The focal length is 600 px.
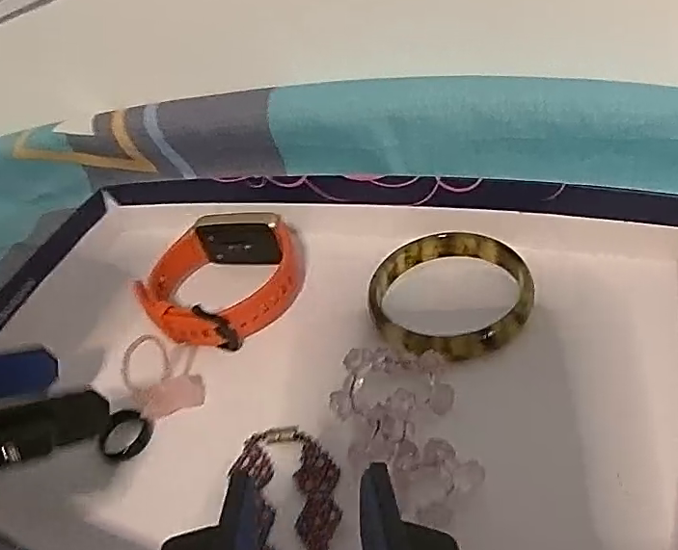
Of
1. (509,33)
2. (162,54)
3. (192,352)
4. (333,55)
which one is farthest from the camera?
(162,54)

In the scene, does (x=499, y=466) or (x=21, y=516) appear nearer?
(x=499, y=466)

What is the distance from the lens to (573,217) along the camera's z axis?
0.707ft

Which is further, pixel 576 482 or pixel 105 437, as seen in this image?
pixel 105 437

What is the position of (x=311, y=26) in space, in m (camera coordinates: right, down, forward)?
(-0.013, -0.134, 0.297)

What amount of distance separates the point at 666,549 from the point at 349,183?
0.184 metres

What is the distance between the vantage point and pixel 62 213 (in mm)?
369

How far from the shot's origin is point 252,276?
25.9 cm

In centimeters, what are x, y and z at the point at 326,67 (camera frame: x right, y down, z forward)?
(-0.6, -11.4, 31.0)

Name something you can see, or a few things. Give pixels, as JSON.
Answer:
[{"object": "purple beaded bracelet", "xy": [289, 541]}]

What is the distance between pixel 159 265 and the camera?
0.253 metres

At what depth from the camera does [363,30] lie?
11.36 inches

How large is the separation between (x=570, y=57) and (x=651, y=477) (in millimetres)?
196

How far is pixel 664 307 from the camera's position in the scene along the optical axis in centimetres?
19.3

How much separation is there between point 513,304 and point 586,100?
4.51 inches

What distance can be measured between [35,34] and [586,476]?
1.398 ft

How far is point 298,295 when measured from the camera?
0.241 metres

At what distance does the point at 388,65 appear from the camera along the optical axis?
0.296 metres
